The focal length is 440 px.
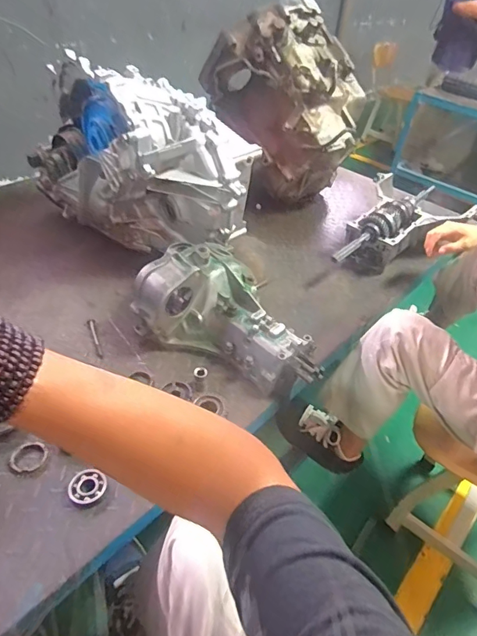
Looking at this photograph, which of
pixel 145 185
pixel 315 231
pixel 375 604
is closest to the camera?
pixel 375 604

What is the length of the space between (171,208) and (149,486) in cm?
78.2

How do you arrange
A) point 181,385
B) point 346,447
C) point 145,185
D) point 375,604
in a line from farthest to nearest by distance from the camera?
point 346,447, point 145,185, point 181,385, point 375,604

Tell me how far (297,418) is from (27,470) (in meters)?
0.730

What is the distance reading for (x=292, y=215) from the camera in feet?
4.380

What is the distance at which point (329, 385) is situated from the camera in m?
1.046

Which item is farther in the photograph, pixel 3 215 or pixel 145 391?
pixel 3 215

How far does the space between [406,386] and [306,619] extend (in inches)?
29.41

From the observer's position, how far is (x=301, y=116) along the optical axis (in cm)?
115.2

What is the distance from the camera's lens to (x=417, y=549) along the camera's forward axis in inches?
49.92

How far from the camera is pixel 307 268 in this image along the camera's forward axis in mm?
1130

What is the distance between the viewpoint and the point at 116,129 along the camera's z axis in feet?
2.811

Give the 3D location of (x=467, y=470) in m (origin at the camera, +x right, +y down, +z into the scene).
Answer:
(0.557, 0.370, 1.058)

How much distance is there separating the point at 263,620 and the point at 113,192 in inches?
33.06

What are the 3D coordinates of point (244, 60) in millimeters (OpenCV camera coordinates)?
(17, -678, 1160)

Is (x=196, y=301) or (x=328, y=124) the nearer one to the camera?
(x=196, y=301)

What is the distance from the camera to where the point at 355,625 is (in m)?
0.242

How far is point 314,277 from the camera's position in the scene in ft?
3.624

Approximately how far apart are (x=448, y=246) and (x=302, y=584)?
0.898m

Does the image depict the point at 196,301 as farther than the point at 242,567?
Yes

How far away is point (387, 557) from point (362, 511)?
0.133 m

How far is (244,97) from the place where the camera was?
1.234m

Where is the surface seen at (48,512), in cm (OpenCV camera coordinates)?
(-26.0, 26.7, 62.0)
